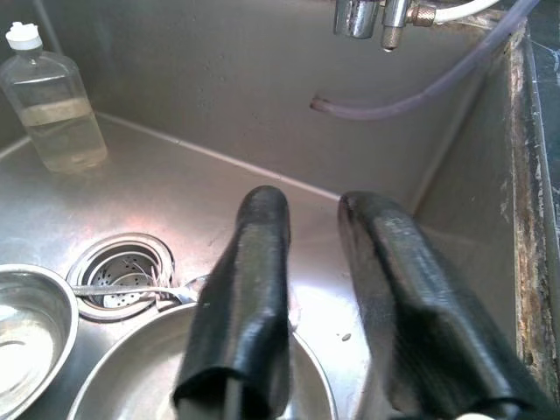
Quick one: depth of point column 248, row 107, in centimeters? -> Depth: 40.2 centimeters.
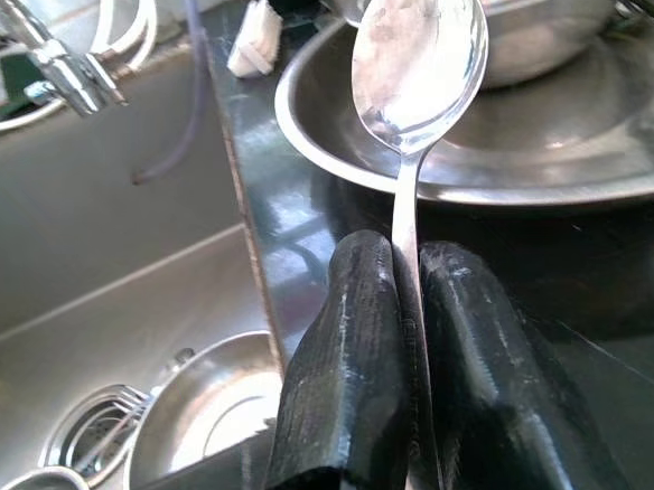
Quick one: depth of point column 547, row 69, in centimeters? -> Depth: 16.7 centimeters.
